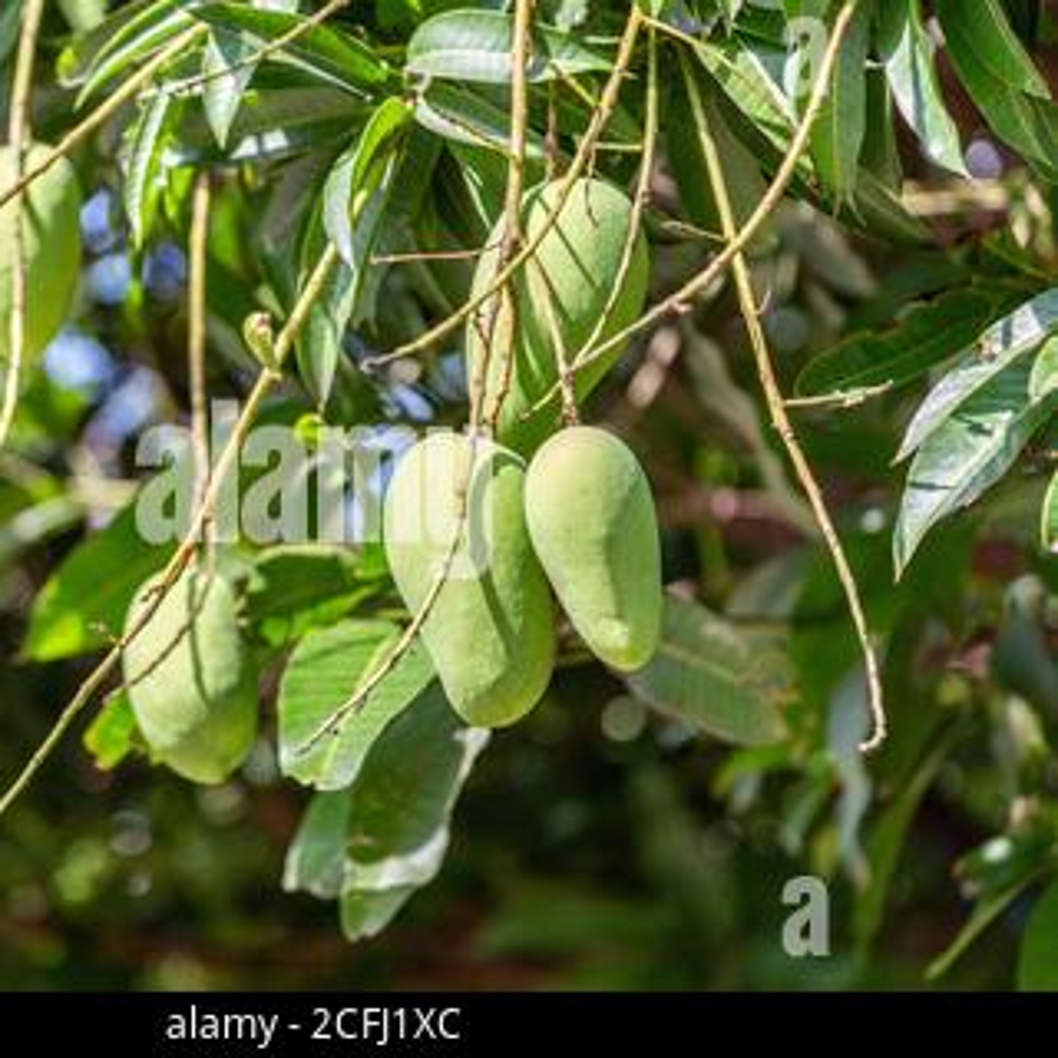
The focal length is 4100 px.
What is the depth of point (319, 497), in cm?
204.5
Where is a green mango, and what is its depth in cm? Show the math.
Location: (481, 576)
Edge pixels: (438, 434), (510, 722)
Size in the image = √((510 - 438)² + (722 - 434)²) = 297 px
True size ≈ 11.4 cm
Distance = focal length × true size / size in the image = 4100 × 11.4 / 297 = 157.4 cm
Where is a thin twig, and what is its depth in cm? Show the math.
Location: (785, 418)
Edge pixels: (686, 67), (884, 735)
Size in the image = √((884 - 686)² + (735 - 67)²) = 697 px
True size ≈ 27.1 cm
Distance = focal length × true size / size in the image = 4100 × 27.1 / 697 = 159.4 cm
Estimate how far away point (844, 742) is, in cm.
219.2
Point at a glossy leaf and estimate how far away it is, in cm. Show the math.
Location: (332, 689)
Edge pixels: (292, 775), (388, 623)
Size in the image = √((388 - 292)² + (775 - 623)²) = 180 px
True size ≈ 8.2 cm
Distance = focal length × true size / size in the image = 4100 × 8.2 / 180 = 186.8 cm
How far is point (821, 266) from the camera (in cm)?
226.1
